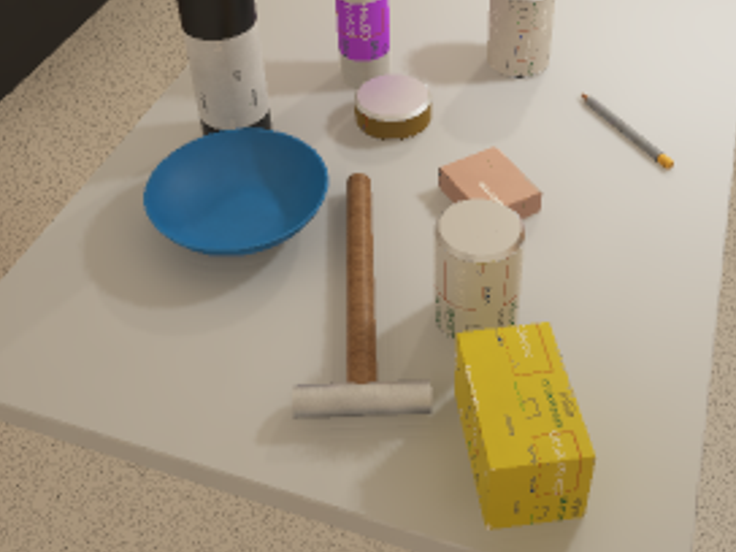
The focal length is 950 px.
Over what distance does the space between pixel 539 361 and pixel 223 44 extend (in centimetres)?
44.1

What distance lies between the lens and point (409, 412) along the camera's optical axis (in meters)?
0.77

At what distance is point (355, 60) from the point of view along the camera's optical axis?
3.507ft

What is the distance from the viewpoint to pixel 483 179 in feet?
3.07

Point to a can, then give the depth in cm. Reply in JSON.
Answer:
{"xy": [477, 266], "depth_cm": 75.5}

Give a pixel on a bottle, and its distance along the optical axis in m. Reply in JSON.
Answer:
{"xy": [217, 20], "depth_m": 0.893}

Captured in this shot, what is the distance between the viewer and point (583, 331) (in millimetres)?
836

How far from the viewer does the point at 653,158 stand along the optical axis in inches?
38.74

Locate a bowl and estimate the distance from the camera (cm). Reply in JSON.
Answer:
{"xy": [236, 190], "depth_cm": 97.7}

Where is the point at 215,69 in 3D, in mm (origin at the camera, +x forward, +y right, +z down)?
(934, -153, -207)

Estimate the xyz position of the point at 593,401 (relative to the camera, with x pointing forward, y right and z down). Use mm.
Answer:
(786, 183, 100)

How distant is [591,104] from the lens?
104.5cm

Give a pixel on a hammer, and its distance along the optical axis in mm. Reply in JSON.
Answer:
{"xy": [361, 334], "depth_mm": 812}

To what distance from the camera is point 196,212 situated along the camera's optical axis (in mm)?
956

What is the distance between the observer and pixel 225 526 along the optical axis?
1663 millimetres

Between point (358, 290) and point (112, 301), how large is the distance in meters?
0.23
